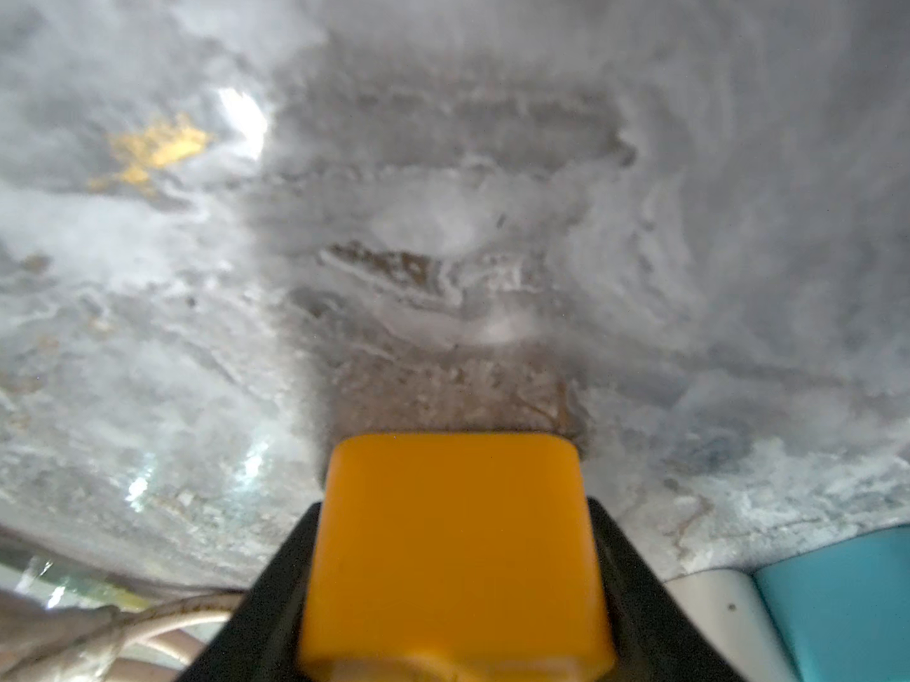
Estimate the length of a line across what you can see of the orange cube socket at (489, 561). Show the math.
Real span ≈ 4.6 cm
Edge pixels: (312, 561), (597, 561)
Span in pixels = 597 − 312 = 285 px
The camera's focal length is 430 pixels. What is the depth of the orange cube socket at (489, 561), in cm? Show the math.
Distance from the camera = focal length × real span / span in pixels = 430 × 4.6 / 285 = 6.9 cm
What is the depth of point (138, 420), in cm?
7.6
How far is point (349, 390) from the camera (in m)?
0.072
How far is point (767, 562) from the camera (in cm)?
14.0
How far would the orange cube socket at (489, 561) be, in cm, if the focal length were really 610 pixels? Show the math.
Distance from the camera = focal length × real span / span in pixels = 610 × 4.6 / 285 = 9.8 cm
